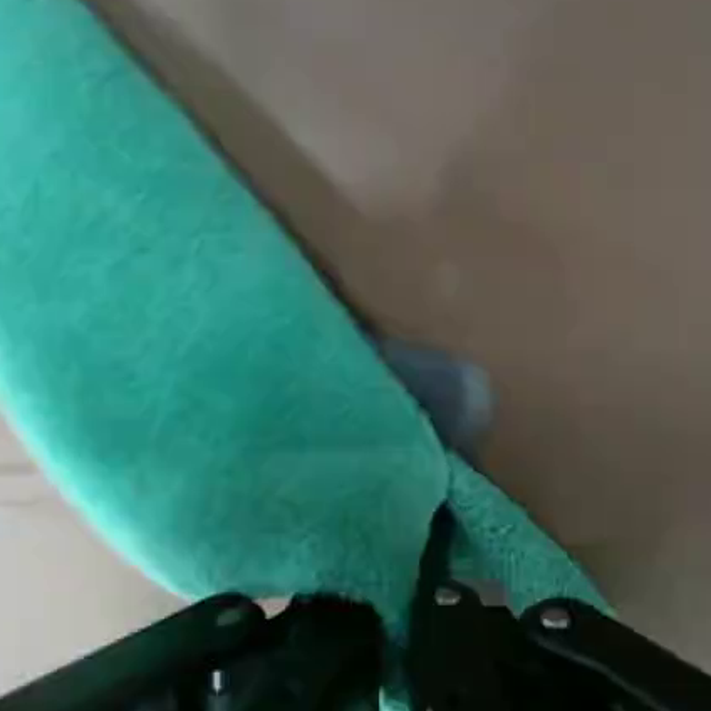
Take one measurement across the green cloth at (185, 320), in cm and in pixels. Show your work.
Actual span ≈ 6.9 cm
Edge pixels: (33, 453), (285, 234)
Apparent span = √((285 - 33)² + (453 - 234)²) = 334 px
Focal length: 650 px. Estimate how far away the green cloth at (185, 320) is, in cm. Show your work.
Distance from the camera = focal length · actual span / apparent span = 650 · 6.9 / 334 = 13.4 cm
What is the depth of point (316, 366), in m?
0.141
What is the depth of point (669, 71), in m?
0.122
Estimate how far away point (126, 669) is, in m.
0.090
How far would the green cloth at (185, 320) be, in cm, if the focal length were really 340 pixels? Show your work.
Distance from the camera = focal length · actual span / apparent span = 340 · 6.9 / 334 = 7.0 cm
